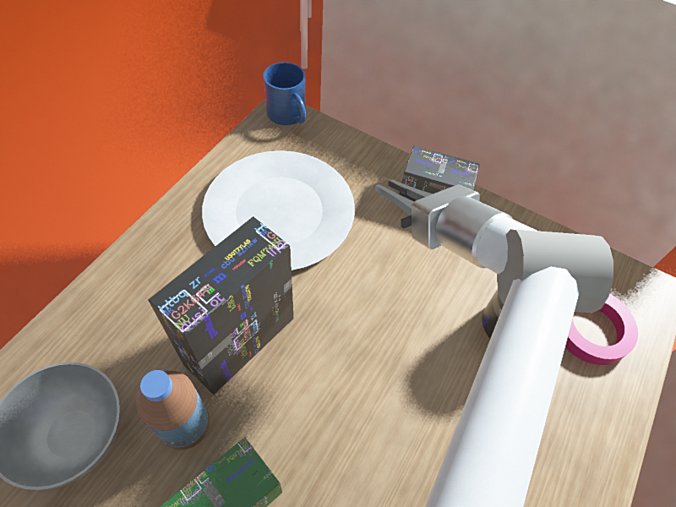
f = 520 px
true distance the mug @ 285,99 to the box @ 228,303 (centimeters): 49.4
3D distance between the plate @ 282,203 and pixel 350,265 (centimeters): 16.4
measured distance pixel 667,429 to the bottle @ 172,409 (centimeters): 78.3
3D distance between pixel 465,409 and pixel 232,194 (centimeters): 60.7
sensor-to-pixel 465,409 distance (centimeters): 38.7
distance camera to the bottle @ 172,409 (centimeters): 56.8
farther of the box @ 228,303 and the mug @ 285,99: mug
